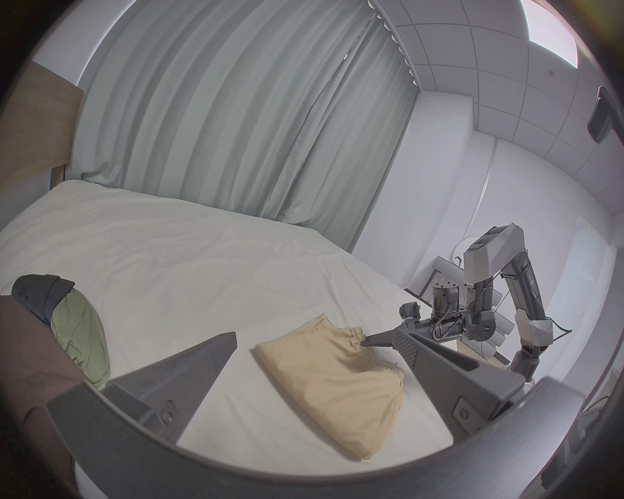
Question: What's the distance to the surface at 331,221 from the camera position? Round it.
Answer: 185 cm.

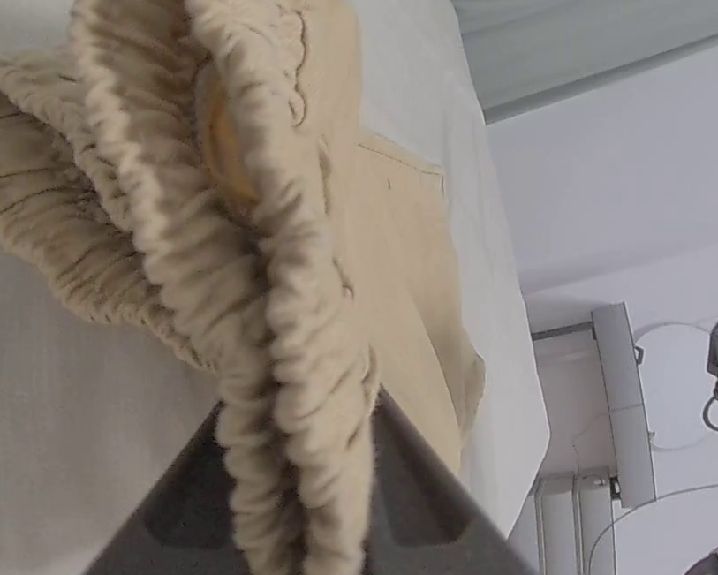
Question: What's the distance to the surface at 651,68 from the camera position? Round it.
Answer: 185 cm.

